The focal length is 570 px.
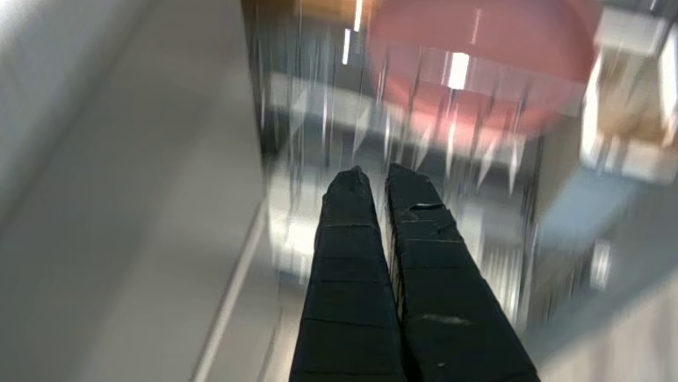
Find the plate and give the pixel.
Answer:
(480,44)

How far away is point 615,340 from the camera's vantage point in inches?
37.06

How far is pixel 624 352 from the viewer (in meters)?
0.93

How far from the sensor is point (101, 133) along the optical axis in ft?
0.79

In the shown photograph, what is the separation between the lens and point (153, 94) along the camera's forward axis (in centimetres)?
28.0

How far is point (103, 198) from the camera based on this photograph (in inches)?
10.10

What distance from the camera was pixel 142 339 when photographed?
34.4cm
